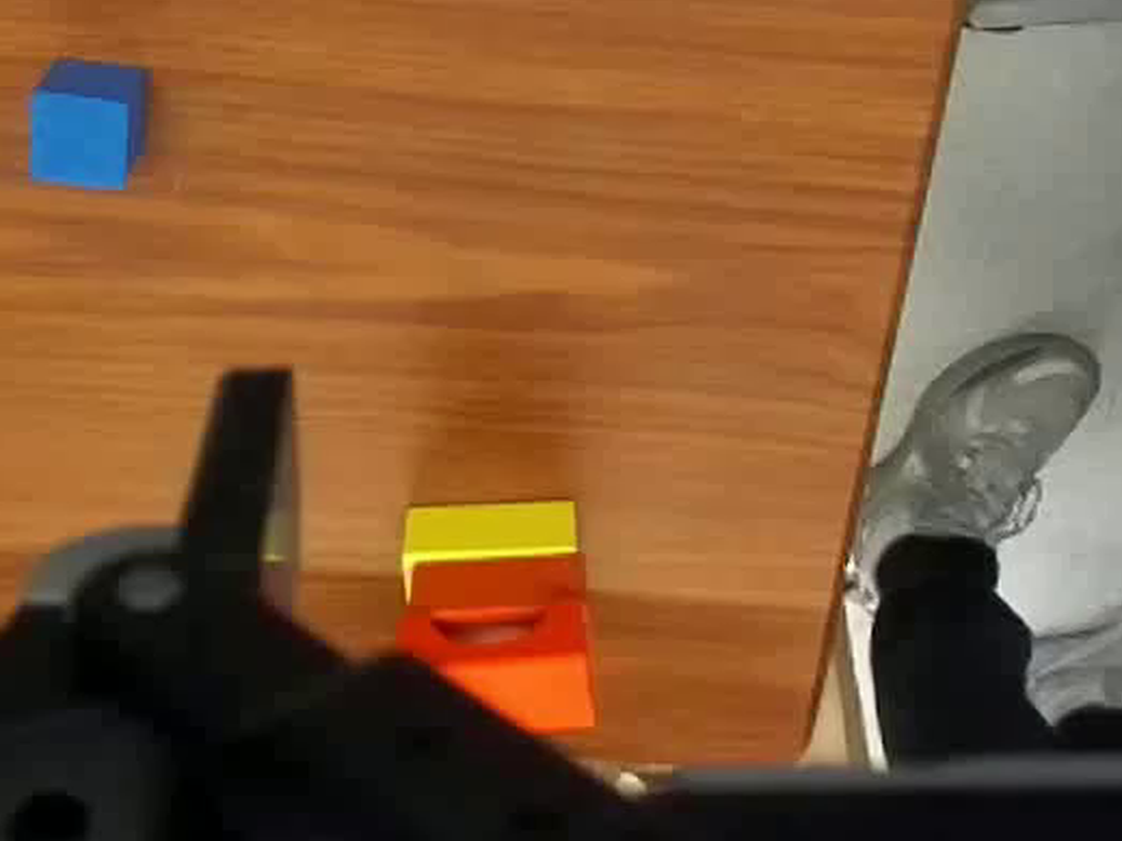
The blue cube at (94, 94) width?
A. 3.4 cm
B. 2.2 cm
A
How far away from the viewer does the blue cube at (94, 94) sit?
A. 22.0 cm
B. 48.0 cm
B
